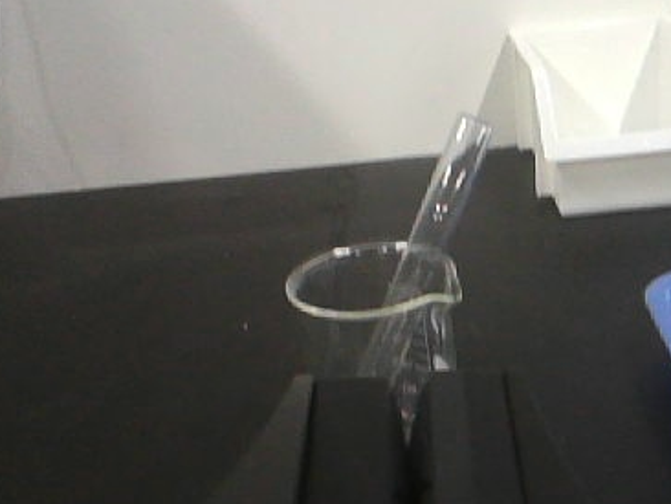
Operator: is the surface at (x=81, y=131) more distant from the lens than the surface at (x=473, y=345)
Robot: yes
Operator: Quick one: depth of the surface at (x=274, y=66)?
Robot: approx. 89.5 centimeters
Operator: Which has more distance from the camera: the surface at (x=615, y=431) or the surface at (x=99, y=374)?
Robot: the surface at (x=99, y=374)
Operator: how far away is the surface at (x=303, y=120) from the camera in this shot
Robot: approx. 91.4 centimeters
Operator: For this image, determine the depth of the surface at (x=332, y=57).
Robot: approx. 88.7 centimeters
